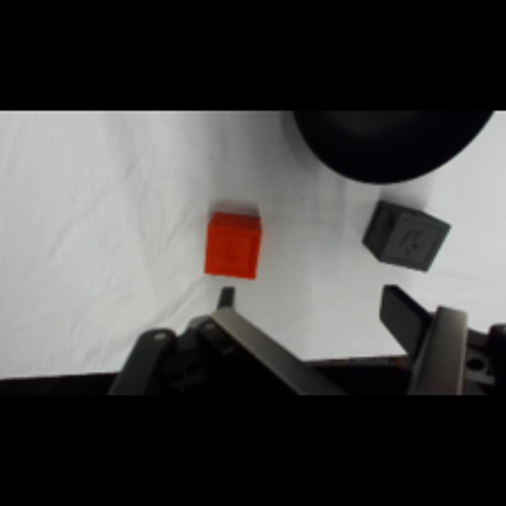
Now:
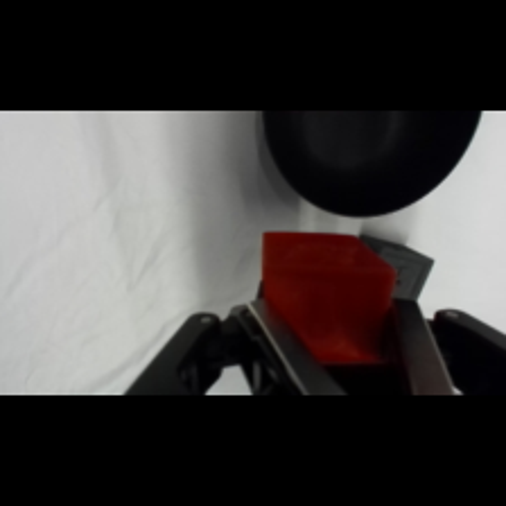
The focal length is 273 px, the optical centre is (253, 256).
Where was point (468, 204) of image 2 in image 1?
[490, 170]
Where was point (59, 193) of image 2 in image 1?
[93, 159]
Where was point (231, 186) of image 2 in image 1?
[255, 152]
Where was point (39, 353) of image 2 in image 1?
[81, 308]
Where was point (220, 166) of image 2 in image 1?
[245, 131]
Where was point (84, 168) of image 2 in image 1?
[115, 135]
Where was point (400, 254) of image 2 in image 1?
[418, 219]
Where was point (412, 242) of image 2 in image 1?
[429, 209]
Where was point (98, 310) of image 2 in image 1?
[132, 270]
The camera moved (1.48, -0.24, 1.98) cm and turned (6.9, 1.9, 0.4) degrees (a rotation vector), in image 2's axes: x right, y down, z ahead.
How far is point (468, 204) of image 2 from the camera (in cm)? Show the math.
Same point in image 1: (490, 170)
Lens distortion: small
Corrected for the turn = (490, 170) rotated by (-6.9, -1.9, -0.4) degrees = (468, 205)
Disparity in y = 205 − 204 = 1 px, too small to triangulate
Depth ≈ 30.2 cm
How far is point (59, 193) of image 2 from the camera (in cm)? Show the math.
Same point in image 1: (93, 159)
Lens distortion: small
Corrected for the turn = (93, 159) rotated by (-6.9, -1.9, -0.4) degrees = (86, 194)
Disparity in x = 86 − 59 = 27 px
Pixels from centre = 86 − 253 = -167 px
Depth = (focal length × move right − pixels from centre × move ahead) / disparity = (273 × 1.48 − (-167) × 1.98) / 27 = (404.04 − (-330.66)) / 27 = 734.7 / 27 = 27.2 cm
